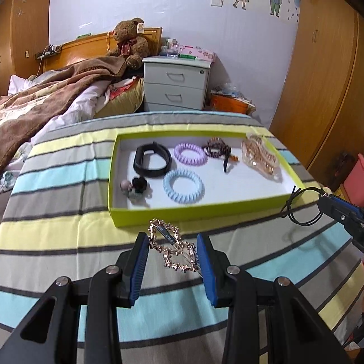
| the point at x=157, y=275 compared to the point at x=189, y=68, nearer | the point at x=157, y=275 |
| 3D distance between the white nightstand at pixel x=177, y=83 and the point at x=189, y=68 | 5.0 inches |
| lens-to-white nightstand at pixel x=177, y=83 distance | 35.7 inches |
